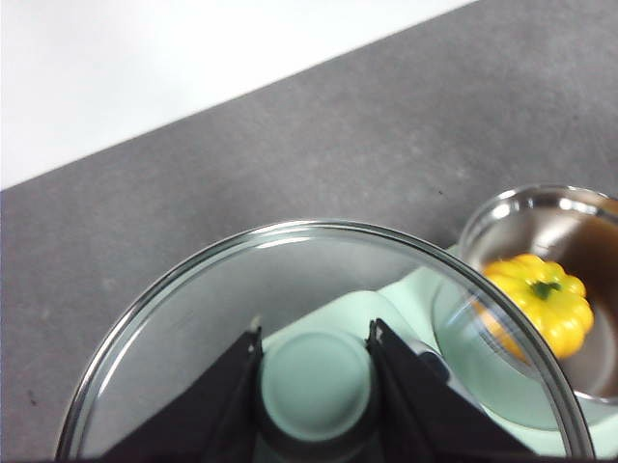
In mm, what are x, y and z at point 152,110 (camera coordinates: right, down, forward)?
(-212, -157, 569)

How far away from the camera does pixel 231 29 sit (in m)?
0.55

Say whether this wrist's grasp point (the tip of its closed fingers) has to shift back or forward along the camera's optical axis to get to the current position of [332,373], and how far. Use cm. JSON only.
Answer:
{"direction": "back", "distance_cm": 2.6}

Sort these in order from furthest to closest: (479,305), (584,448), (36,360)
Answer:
(36,360)
(479,305)
(584,448)

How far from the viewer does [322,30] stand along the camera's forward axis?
24.35 inches

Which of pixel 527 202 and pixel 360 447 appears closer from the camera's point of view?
pixel 360 447

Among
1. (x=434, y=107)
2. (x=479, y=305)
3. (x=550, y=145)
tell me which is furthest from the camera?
(x=434, y=107)

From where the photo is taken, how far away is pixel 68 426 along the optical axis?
5.35 inches

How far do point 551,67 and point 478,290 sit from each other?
1.953 feet

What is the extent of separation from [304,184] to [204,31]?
0.721ft

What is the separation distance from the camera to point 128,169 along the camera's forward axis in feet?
1.82

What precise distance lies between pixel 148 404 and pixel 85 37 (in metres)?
0.45

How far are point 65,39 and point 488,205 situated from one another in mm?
444

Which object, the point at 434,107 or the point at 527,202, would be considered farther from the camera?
the point at 434,107

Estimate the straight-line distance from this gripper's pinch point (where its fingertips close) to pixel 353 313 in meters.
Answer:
0.06

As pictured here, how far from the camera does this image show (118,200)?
0.53 meters

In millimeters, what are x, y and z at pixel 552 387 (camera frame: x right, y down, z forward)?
(77, 51, 143)

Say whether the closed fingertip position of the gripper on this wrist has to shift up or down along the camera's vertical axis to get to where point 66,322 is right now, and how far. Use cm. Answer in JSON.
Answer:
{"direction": "down", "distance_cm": 6.1}

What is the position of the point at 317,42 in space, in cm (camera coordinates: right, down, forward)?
(0.1, -27.1, 63.0)

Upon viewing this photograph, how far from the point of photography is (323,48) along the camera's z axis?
643mm

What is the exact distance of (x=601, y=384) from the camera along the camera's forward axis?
1.112 ft

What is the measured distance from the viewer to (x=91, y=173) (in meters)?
0.55

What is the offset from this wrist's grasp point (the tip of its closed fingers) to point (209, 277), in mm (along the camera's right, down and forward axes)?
(-42, -12, 43)

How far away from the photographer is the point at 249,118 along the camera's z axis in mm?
600

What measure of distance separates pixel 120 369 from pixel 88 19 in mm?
438

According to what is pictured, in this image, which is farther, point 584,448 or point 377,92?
point 377,92

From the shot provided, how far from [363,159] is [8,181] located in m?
0.43
